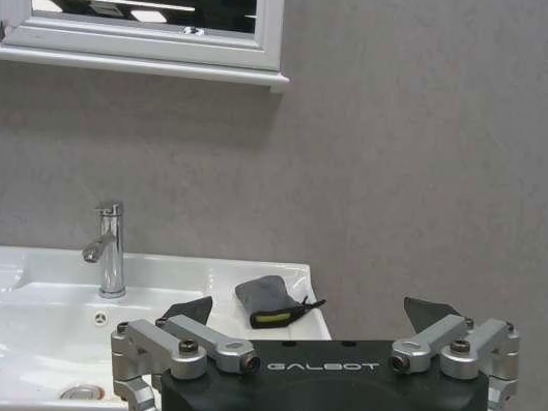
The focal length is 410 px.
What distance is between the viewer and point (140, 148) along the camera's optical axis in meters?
0.84

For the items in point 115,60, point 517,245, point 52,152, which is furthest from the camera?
point 517,245

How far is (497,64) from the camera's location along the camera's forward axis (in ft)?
2.82

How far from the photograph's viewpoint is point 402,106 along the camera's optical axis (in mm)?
862

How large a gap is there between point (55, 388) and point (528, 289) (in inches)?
40.20

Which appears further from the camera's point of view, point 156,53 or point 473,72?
point 473,72

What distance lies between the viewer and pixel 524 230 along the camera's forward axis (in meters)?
0.91

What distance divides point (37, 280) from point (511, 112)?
3.532 feet

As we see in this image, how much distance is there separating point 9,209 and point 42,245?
0.10 m

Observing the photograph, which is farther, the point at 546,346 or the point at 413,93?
the point at 546,346

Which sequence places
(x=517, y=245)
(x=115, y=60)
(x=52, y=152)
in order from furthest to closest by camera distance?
1. (x=517, y=245)
2. (x=52, y=152)
3. (x=115, y=60)

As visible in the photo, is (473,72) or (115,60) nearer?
(115,60)

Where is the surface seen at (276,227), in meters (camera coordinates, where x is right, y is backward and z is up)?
(0.004, -0.887, -0.048)

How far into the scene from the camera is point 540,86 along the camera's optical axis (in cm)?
87.1

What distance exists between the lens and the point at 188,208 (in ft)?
2.85

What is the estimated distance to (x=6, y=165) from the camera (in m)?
0.84

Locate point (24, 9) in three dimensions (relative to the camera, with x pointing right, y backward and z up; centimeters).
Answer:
(-42.2, -69.6, 33.1)

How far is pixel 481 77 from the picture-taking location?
2.829 ft

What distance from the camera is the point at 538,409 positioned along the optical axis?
3.206 ft

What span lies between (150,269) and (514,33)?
3.062ft

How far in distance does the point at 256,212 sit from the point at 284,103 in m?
0.24

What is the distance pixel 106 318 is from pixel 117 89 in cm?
45.2

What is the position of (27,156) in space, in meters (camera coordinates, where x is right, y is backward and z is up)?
(-0.504, -0.836, 0.099)
